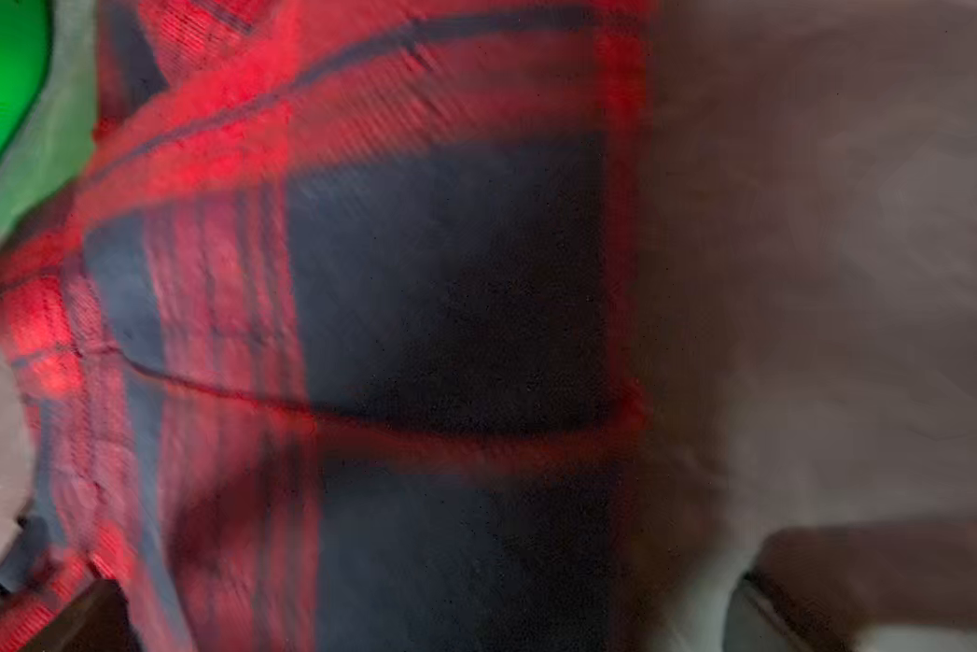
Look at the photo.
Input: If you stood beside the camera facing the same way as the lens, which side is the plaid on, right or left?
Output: left
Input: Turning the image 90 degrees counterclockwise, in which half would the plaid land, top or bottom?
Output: bottom
